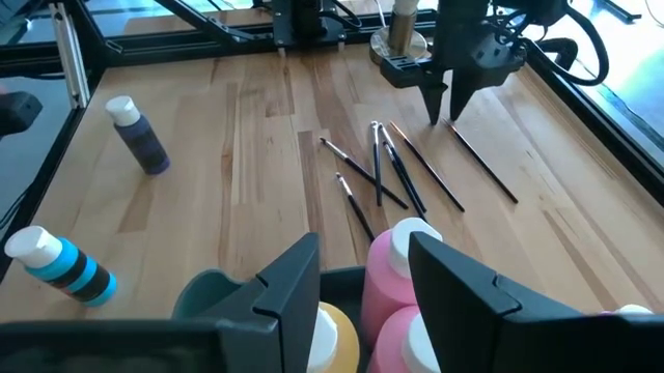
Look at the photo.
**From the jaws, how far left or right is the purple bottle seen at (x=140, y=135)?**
left: 9.3 inches

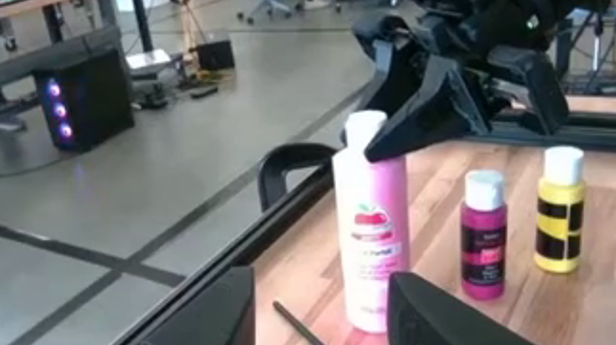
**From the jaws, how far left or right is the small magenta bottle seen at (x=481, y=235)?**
right: 5.8 inches

